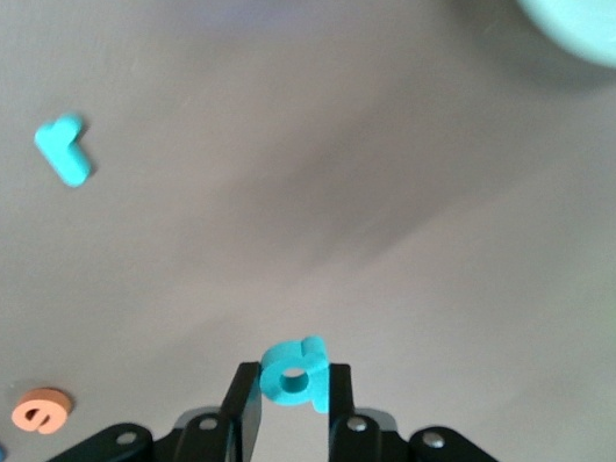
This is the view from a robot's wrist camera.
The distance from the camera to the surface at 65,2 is 0.16 meters.
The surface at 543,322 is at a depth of 0.30 meters.
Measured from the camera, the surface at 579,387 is 0.35 meters away.
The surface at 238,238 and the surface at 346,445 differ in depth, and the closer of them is the surface at 346,445.
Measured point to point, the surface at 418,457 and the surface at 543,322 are 0.24 meters apart.
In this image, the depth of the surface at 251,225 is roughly 0.22 meters.
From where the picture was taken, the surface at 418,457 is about 0.10 meters away.
